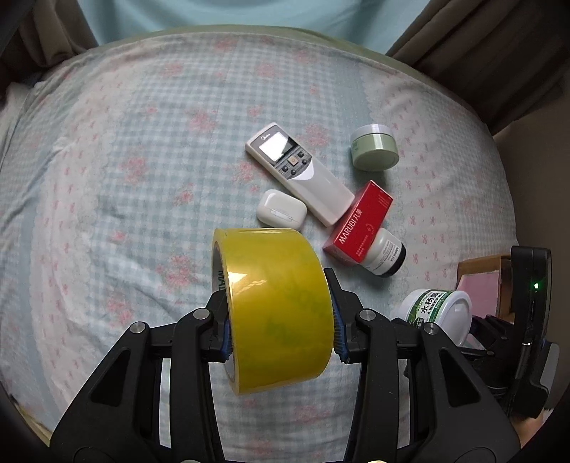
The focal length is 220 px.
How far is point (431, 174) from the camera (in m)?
0.342
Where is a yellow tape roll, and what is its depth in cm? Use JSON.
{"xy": [274, 310], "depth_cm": 7.6}
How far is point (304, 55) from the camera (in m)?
0.355
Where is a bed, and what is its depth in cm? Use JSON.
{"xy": [143, 178], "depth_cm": 24.7}
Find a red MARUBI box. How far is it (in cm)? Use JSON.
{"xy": [358, 224], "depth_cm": 24.9}
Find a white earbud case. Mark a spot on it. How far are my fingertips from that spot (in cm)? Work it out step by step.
Where the fingertips would meet: pixel (284, 275), depth ~ 13.1 cm
White earbud case: pixel (281, 214), depth ~ 25.6 cm
Forward = object depth - fingertip depth = 25.6 - 13.1 = 12.5 cm
Right of the fingertips ~ -0.3 cm
Down from the fingertips ~ -3.9 cm
Total distance = sqrt(forward**2 + right**2 + down**2) = sqrt(12.5**2 + (-0.3)**2 + (-3.9)**2) = 13.1 cm
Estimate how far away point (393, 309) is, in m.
0.270
